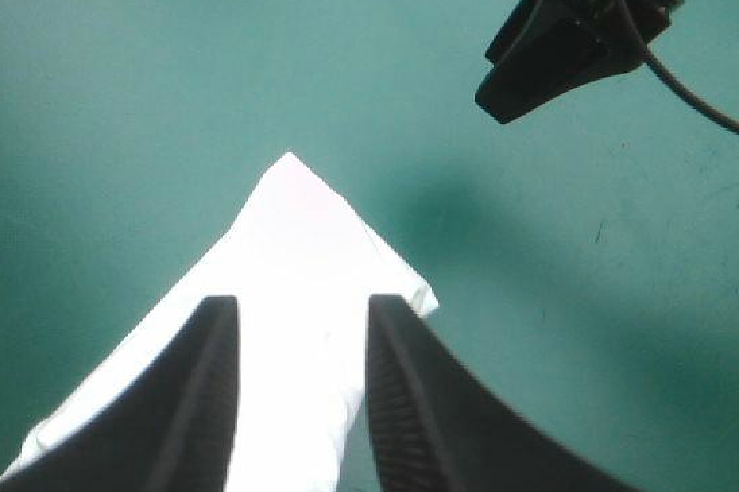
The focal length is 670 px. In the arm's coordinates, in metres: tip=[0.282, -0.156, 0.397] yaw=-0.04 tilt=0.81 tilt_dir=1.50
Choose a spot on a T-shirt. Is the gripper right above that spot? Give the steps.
T-shirt: at (309, 240)
Where the gripper would land: (296, 442)
Gap right in the picture ≈ 0.012 m
Gap up in the picture ≈ 0.128 m
Picture right, in the arm's axes = (cos(yaw), sin(yaw)) = (cos(-0.04), sin(-0.04)) = (0.999, -0.040)
Picture up, in the arm's axes = (-sin(yaw), cos(yaw)) = (0.040, 0.999)
Move = gap right × picture right + gap up × picture up = 0.012 × (0.999, -0.040) + 0.128 × (0.040, 0.999) = (0.017, 0.127) m
Target = tip + move = (0.282, -0.156) + (0.017, 0.127) = (0.299, -0.029) m
Distance to move = √(0.017² + 0.127²) = 0.128 m
Lined up (within 0.02 m)? 0.128 ≥ 0.02, so no
